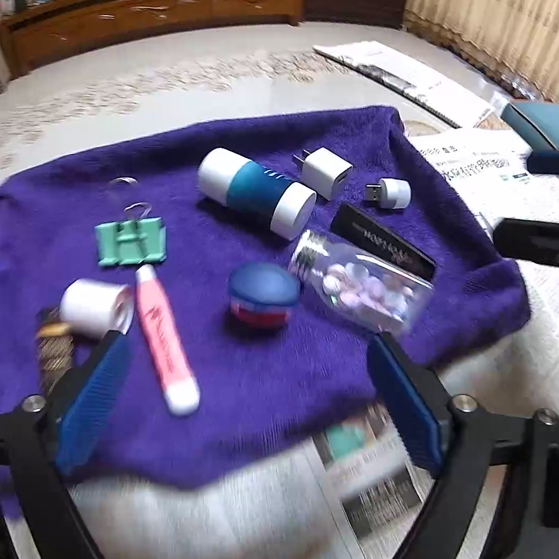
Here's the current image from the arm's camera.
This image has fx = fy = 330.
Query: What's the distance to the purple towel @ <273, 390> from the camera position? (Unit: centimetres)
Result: 16.2 centimetres
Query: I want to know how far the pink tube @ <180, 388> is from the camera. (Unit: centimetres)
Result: 15.0 centimetres
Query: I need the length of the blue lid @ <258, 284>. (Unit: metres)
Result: 0.035 metres
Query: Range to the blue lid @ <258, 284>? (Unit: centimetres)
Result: 16.2 centimetres
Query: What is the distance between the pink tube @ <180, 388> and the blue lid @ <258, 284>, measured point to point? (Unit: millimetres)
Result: 65 millimetres
